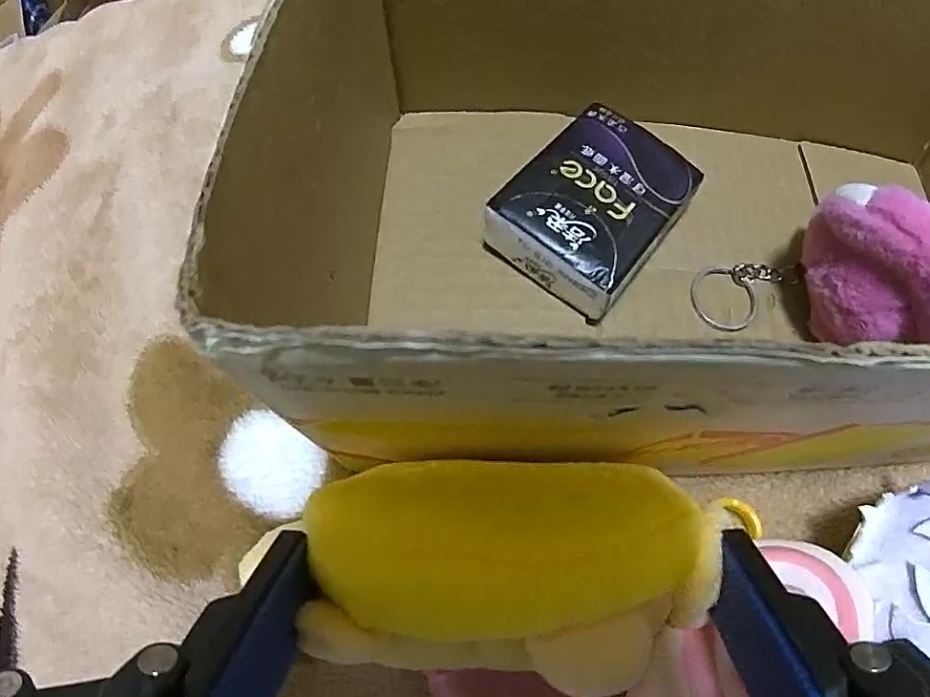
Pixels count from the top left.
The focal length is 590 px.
Would the dark tissue pack need a longer hook than the yellow plush to pull it in to the camera?
yes
If they were matching objects, which would take up more pixels in this wrist-camera shot, the yellow plush or the dark tissue pack?
the yellow plush
